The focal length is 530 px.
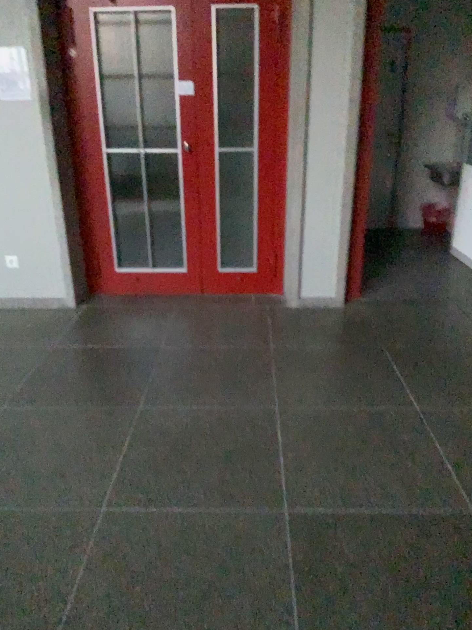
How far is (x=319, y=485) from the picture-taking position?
2045 mm

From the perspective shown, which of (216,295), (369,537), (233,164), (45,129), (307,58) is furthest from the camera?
(216,295)

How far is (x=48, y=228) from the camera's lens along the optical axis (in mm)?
3687

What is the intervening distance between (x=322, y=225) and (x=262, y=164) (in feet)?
1.97

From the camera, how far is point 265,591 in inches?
63.4

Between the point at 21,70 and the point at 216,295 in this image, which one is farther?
the point at 216,295

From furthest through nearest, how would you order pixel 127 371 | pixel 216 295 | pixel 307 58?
pixel 216 295 > pixel 307 58 > pixel 127 371

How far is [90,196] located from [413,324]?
2.44m

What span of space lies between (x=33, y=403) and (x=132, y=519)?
3.27ft

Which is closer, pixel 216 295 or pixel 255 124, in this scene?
pixel 255 124

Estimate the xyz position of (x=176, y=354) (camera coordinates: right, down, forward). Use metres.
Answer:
(-0.35, 0.23, 3.09)

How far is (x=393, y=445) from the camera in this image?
2.27 meters

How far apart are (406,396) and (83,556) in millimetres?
1671

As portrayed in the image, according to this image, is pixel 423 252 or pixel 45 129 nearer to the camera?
pixel 45 129

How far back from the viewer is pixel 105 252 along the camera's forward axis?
3982 mm

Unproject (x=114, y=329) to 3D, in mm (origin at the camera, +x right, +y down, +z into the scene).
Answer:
(-788, 95, 3426)

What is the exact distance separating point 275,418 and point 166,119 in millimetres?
2272

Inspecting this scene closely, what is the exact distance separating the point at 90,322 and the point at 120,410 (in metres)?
1.17

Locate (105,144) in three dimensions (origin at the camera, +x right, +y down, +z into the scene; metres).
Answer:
(-0.92, -1.20, 3.69)

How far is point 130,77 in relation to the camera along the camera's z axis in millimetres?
3524

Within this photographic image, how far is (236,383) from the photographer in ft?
9.09

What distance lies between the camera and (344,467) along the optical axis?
214 centimetres

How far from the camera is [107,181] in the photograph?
149 inches
